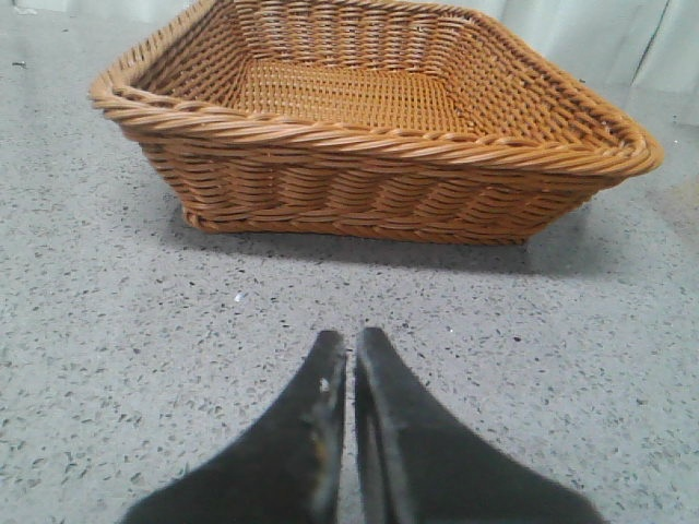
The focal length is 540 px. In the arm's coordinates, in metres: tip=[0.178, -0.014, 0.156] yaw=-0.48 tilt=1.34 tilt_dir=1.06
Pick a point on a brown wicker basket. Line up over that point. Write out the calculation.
Brown wicker basket: pixel (372, 190)
Going straight down, the gripper lands at: (318, 523)
Offset right in the picture ≈ 0.014 m
Offset up in the picture ≈ 0.130 m
Picture right, in the arm's axes = (cos(yaw), sin(yaw)) = (cos(-0.48), sin(-0.48)) = (0.887, -0.462)
Picture up, in the arm's axes = (-sin(yaw), cos(yaw)) = (0.462, 0.887)
Move = offset right × picture right + offset up × picture up = 0.014 × (0.887, -0.462) + 0.130 × (0.462, 0.887) = (0.072, 0.109) m
New position = tip + move = (0.178, -0.014) + (0.072, 0.109) = (0.250, 0.095) m
Length of the move = √(0.072² + 0.109²) = 0.131 m
Lined up to begin with (within 0.02 m)? 0.131 ≥ 0.02, so no
